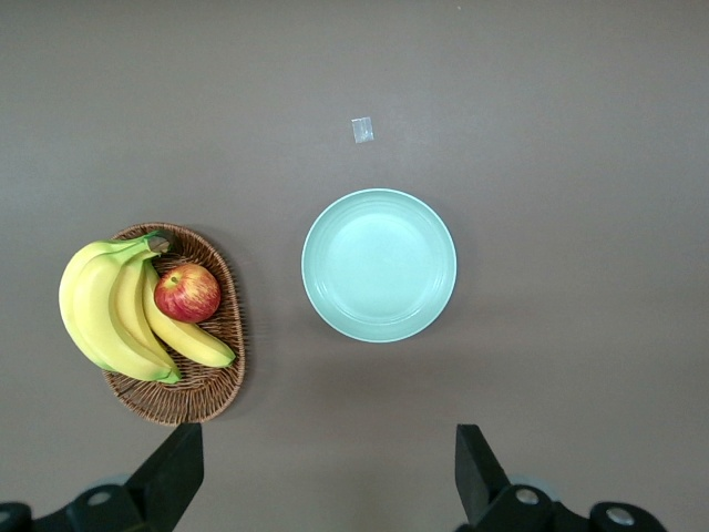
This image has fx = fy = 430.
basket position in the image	(204, 386)
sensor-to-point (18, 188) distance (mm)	592
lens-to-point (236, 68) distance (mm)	550
